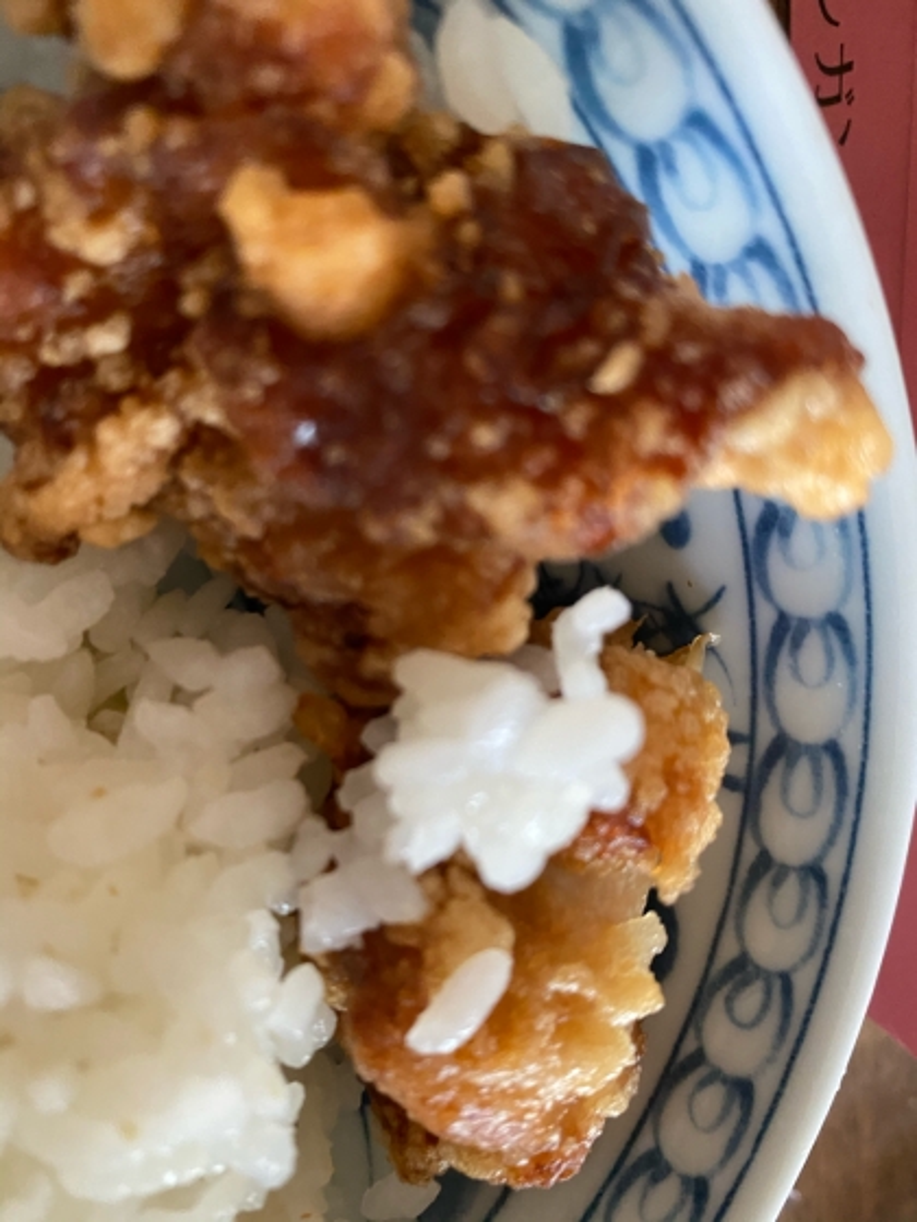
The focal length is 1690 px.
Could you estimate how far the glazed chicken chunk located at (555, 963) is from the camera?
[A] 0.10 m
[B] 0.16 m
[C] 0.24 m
[A] 0.10 m

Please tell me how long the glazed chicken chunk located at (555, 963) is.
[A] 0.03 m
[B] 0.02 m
[A] 0.03 m

